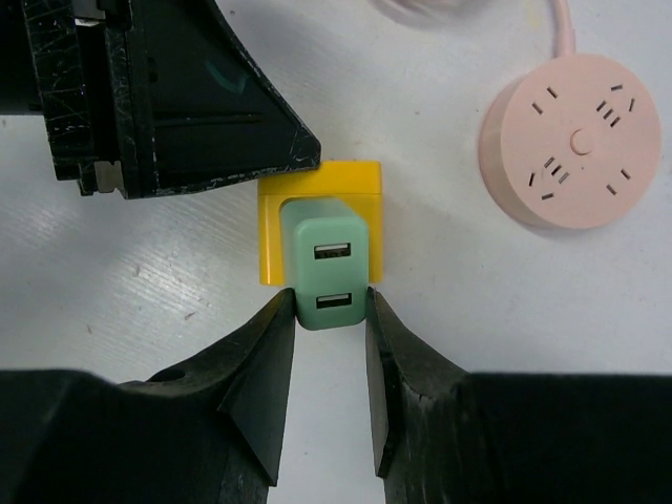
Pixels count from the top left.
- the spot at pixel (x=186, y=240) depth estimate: 244 millimeters
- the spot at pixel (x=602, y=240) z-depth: 272 millimeters
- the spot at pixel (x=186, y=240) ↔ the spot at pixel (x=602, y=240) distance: 267 millimeters
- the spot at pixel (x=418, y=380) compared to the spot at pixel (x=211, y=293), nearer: the spot at pixel (x=418, y=380)
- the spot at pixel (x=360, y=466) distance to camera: 265 millimeters
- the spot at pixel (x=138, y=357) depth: 246 millimeters
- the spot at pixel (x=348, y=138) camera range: 250 millimeters
